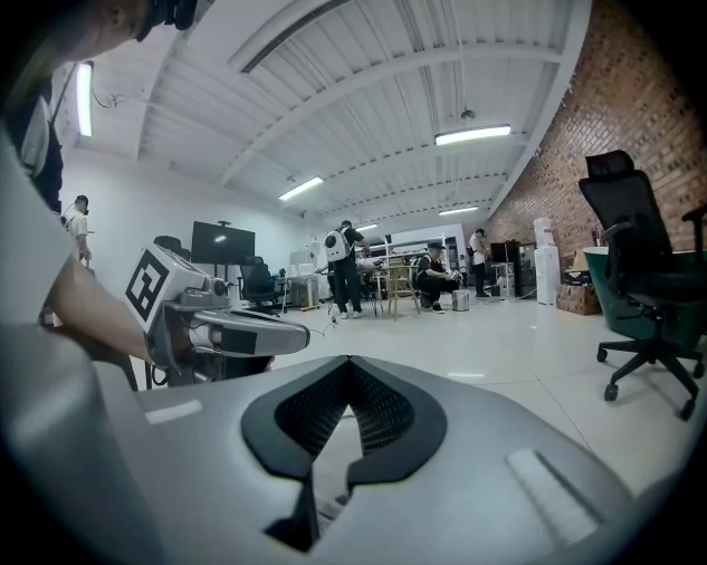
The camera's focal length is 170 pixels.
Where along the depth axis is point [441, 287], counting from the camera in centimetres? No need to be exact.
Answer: 259
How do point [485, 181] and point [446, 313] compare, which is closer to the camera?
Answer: point [446, 313]
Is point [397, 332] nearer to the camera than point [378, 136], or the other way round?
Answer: point [397, 332]
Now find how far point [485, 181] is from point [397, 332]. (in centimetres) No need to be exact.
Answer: 435
